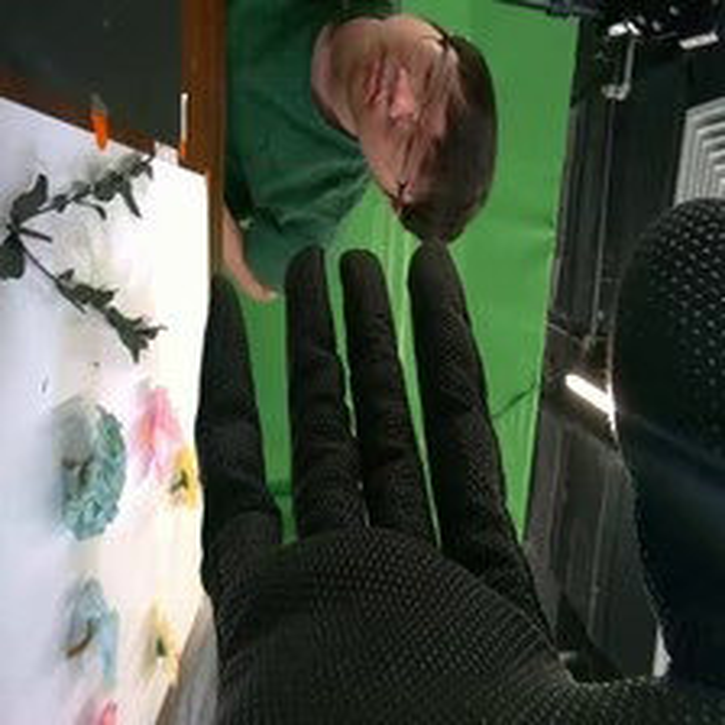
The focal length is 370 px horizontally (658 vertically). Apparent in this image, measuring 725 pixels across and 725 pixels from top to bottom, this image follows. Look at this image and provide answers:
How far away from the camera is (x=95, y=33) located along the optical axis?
0.229 meters

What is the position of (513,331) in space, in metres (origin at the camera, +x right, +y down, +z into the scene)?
(0.605, -0.066, 1.502)

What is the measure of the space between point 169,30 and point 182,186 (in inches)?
3.10

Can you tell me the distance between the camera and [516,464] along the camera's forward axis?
1.535 m

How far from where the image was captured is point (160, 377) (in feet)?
1.094

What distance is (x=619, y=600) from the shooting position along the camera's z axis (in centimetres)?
205.0

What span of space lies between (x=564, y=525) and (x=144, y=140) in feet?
9.281

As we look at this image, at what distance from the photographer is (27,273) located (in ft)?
0.616

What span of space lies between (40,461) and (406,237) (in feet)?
4.262

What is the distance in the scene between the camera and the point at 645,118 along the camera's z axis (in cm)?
211.2

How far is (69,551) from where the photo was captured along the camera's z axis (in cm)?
22.6

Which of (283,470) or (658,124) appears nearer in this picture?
(283,470)

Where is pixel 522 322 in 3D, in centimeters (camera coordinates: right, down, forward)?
(64.4, -8.8, 150.0)

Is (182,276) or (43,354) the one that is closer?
(43,354)

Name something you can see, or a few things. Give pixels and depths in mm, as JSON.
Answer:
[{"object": "teal flower", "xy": [92, 470], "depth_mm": 216}, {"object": "pink flower", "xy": [156, 432], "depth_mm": 300}]

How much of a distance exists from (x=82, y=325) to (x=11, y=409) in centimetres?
5.5

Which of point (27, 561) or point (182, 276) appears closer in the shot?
point (27, 561)

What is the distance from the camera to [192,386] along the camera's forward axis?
40.7 centimetres
